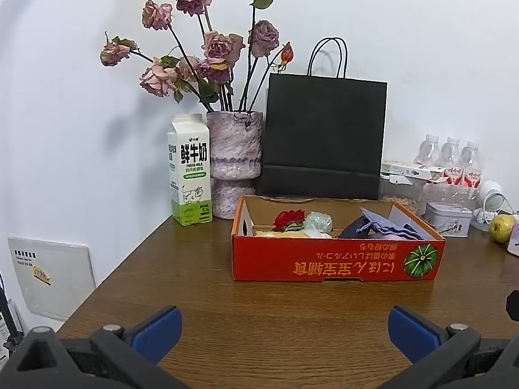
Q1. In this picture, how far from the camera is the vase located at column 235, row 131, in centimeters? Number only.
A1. 63.8

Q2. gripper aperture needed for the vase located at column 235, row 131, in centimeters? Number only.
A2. 10.7

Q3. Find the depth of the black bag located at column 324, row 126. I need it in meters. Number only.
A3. 0.643

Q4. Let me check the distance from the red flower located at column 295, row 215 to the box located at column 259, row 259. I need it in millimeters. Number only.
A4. 105

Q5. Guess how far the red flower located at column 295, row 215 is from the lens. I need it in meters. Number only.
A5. 0.512

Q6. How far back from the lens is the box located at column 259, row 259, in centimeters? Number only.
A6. 44.6

